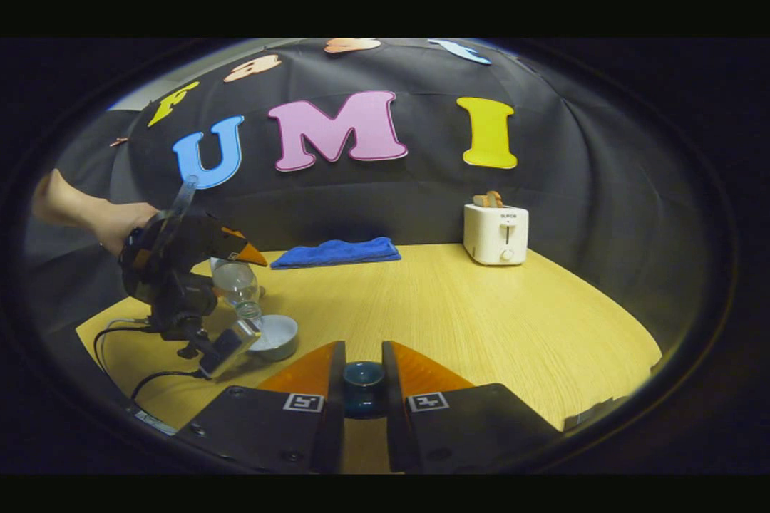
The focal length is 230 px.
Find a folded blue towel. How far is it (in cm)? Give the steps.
Position in the image: (336, 252)
Endpoints: (279, 257), (396, 248)
Size in pixels = √((396 - 279)² + (257 - 248)²) = 117 px
True size ≈ 36.1 cm
Depth = focal length × true size / size in pixels = 230 × 36.1 / 117 = 71.0 cm
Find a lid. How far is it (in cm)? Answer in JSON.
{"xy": [363, 385], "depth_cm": 9.3}
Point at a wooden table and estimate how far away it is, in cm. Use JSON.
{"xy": [475, 320], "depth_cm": 30.3}
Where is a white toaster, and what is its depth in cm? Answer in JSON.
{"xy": [495, 234], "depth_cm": 44.6}
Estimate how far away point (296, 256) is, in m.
0.672
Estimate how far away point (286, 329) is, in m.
0.281
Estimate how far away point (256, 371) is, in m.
0.231
